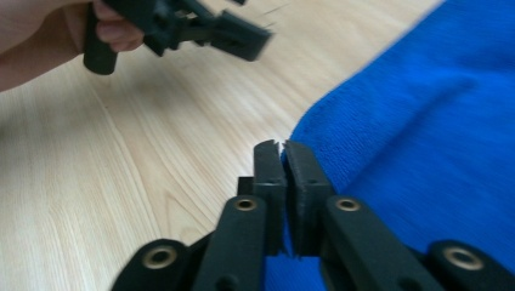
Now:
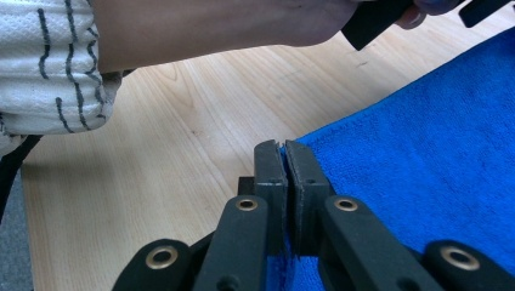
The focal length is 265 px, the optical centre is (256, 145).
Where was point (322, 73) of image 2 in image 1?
hidden
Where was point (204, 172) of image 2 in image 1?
[110, 139]
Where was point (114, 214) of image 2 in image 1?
[36, 178]
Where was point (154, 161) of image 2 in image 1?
[72, 135]
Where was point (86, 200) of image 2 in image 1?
[16, 170]
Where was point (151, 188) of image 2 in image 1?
[66, 156]
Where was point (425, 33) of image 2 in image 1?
out of view
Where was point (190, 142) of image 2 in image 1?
[102, 115]
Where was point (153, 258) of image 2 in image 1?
on the gripper
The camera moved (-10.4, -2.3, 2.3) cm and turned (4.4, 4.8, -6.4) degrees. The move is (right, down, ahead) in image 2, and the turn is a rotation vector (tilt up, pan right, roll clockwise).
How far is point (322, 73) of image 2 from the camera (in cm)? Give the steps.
Match in image 1: hidden, so can't triangulate
Estimated depth ≈ 25.7 cm
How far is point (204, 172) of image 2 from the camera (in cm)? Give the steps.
Match in image 1: (110, 139)
Lens distortion: small
Without the rotation = (110, 139) rotated by (-4.4, -4.8, 6.4) degrees = (80, 141)
Disparity in x = 80 - 204 = -124 px
Pixels from centre = 80 - 256 = -176 px
Depth = (focal length · move right - pixels from centre · move ahead) / disparity = (265 · (-10.4) - (-176) · 2.3) / (-124) = (-2756 - (-404.8)) / (-124) = -2351.2 / (-124) = 19.0 cm
